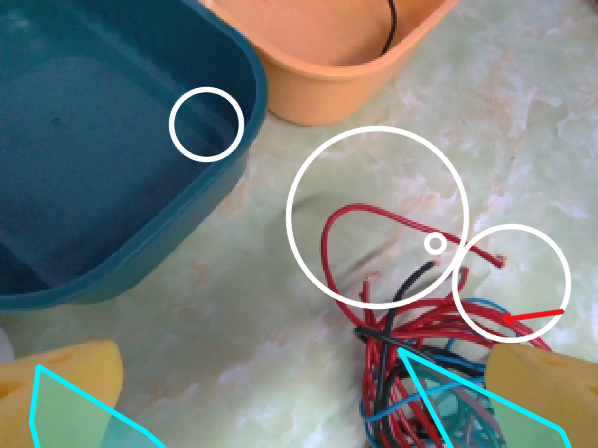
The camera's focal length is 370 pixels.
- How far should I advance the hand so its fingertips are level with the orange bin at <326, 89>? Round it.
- 14 cm
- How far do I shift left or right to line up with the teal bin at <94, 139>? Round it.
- left: 13 cm
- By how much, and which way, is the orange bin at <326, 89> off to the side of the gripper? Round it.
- right: 1 cm
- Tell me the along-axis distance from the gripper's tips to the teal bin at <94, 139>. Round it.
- 15 cm
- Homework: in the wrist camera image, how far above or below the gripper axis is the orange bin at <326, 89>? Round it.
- up: 4 cm
